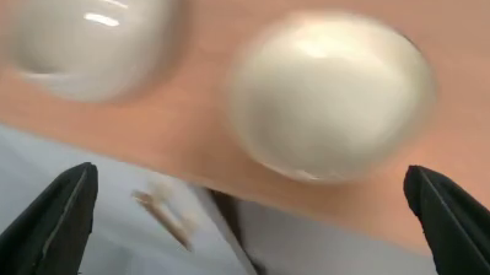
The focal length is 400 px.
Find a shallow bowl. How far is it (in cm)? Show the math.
Pixel: (332, 95)
Edges: (258, 161), (390, 29)
Apparent size = √((390 − 258)² + (161 − 29)²) = 187 px
Physical size ≈ 13.8 cm
Depth = focal length × physical size / apparent size = 400 × 13.8 / 187 = 29.5 cm
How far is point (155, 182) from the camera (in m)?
0.438
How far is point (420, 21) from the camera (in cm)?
31.0
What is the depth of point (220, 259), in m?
0.728
